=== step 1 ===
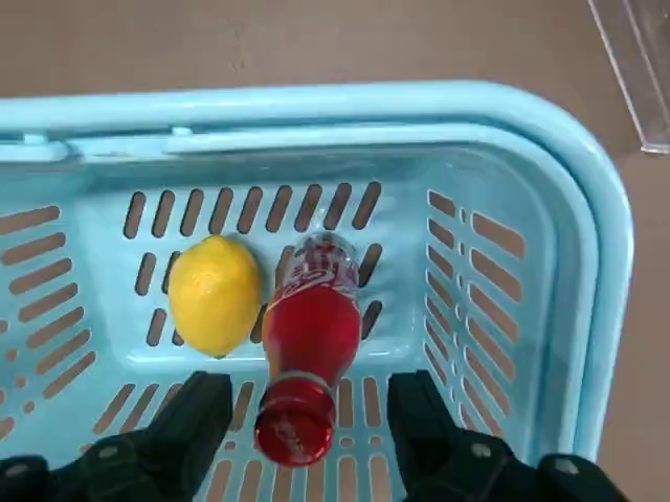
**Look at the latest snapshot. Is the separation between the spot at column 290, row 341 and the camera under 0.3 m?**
Yes.

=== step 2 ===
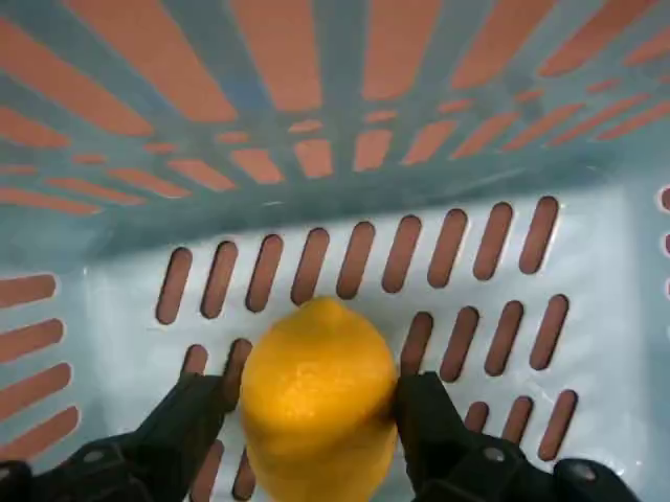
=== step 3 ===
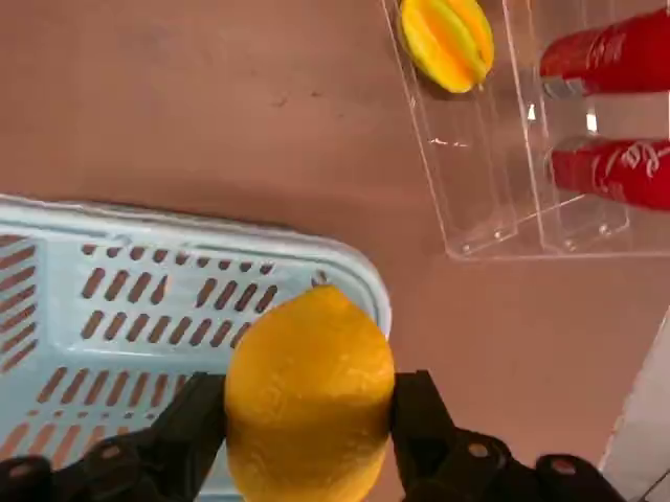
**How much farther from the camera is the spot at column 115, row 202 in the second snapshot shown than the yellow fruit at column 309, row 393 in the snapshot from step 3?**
0.048 m.

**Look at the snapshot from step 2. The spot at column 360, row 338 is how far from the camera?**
0.142 m.

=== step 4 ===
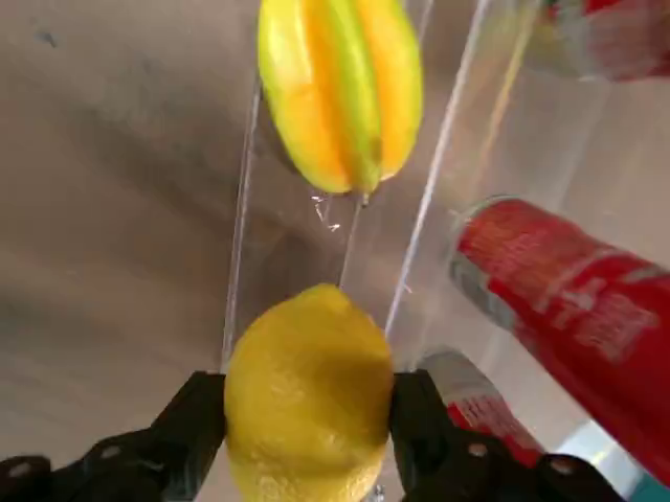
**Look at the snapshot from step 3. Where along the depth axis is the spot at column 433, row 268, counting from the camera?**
0.479 m.

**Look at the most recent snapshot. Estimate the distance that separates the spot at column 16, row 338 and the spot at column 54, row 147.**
0.117 m.

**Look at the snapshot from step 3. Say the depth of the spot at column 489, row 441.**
0.096 m.

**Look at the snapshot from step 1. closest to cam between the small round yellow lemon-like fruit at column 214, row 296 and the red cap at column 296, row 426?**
The red cap.

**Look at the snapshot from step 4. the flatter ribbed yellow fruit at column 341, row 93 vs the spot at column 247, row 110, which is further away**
The spot at column 247, row 110.

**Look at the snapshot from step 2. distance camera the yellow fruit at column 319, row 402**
0.126 m.

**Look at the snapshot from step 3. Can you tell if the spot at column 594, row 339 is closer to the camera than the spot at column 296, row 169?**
No.

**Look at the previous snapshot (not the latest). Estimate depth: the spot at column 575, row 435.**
0.602 m.

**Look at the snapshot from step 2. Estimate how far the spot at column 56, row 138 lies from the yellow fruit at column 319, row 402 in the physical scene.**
0.100 m.

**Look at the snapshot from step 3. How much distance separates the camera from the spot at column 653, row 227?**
0.518 m.

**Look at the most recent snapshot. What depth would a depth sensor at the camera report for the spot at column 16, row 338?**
0.232 m.

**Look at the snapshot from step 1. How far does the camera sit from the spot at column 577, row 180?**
0.121 m.

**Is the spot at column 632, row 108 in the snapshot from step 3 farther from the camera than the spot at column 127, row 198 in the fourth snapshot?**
Yes.

